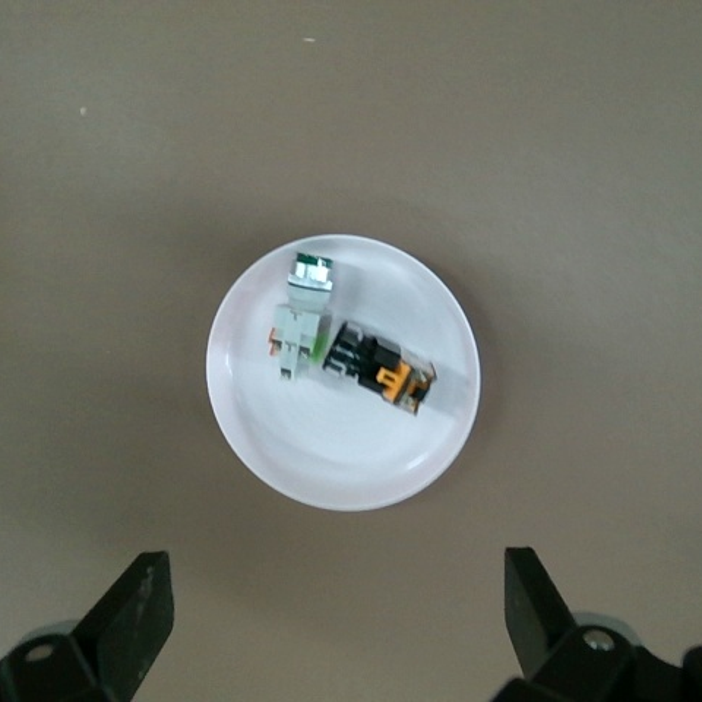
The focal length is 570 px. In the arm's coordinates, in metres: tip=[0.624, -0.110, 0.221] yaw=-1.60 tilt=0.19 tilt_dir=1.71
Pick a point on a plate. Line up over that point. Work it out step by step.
Plate: at (342, 465)
Going straight down, the gripper lands at: (411, 403)
Gap right in the picture ≈ -0.051 m
Gap up in the picture ≈ -0.054 m
Picture right, in the arm's axes = (cos(yaw), sin(yaw)) = (cos(-1.60), sin(-1.60)) = (-0.029, -1.000)
Picture up, in the arm's axes = (-sin(yaw), cos(yaw)) = (1.000, -0.029)
Move = gap right × picture right + gap up × picture up = -0.051 × (-0.029, -1.000) + (-0.054) × (1.000, -0.029) = (-0.053, 0.053) m
Target = tip + move = (0.624, -0.110) + (-0.053, 0.053) = (0.571, -0.057) m
Distance to move = √((-0.053)² + 0.053²) = 0.075 m
Already lined up (within 0.02 m)? 0.075 ≥ 0.02, so no
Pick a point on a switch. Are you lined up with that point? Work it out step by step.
Switch: at (303, 323)
Going straight down, the gripper lands at: (411, 403)
Gap right in the picture ≈ -0.065 m
Gap up in the picture ≈ 0.050 m
Picture right, in the arm's axes = (cos(yaw), sin(yaw)) = (cos(-1.60), sin(-1.60)) = (-0.029, -1.000)
Picture up, in the arm's axes = (-sin(yaw), cos(yaw)) = (1.000, -0.029)
Move = gap right × picture right + gap up × picture up = -0.065 × (-0.029, -1.000) + 0.050 × (1.000, -0.029) = (0.052, 0.064) m
Target = tip + move = (0.624, -0.110) + (0.052, 0.064) = (0.676, -0.046) m
Distance to move = √(0.052² + 0.064²) = 0.082 m
Lined up (within 0.02 m)? 0.082 ≥ 0.02, so no
